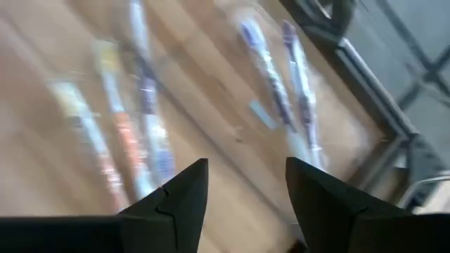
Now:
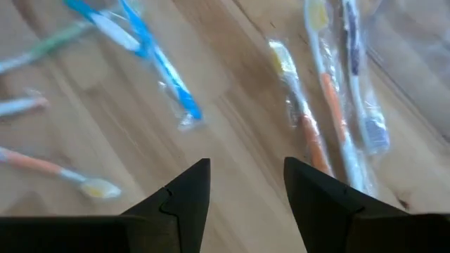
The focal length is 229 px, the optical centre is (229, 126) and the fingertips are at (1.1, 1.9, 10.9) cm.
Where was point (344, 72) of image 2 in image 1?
[137, 111]
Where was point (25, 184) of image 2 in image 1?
out of view
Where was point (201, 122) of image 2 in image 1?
out of view
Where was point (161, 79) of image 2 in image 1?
out of view
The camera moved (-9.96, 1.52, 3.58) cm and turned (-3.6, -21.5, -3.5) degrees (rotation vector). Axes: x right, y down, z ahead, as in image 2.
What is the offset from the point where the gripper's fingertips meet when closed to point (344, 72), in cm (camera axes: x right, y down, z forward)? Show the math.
Match in image 1: (137, 111)
Lens distortion: small
Corrected for the turn = (137, 111) rotated by (3.6, 21.5, 3.5) degrees = (229, 95)
Shift in x = 229 − 344 = -115 px
Pixels from centre = 229 − 229 = 0 px
Depth = (focal length × move right − pixels from centre × move ahead) ÷ shift = (229 × (-9.96) − 0 × 3.58) ÷ (-115) = (-2280.84 − 0) ÷ (-115) = -2280.84 ÷ (-115) = 19.8 cm
Right of the camera ≈ 10.1 cm
Down from the camera ≈ -4.7 cm
Offset = (right, down, depth) − fingertips = (10.1, -4.7, 19.8) − (1.1, 1.9, 10.9) = (9.0, -6.6, 8.9) cm
Between the fingers? no
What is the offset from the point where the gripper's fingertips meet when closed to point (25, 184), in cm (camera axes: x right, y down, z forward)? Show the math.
Match in image 1: out of view, so can't triangulate
Depth by eye ≈ 23.1 cm
Right of the camera ≈ -20.9 cm
Down from the camera ≈ 5.9 cm
Offset = (right, down, depth) − fingertips = (-20.9, 5.9, 23.1) − (1.1, 1.9, 10.9) = (-22.0, 4.0, 12.2) cm
Between the fingers? no
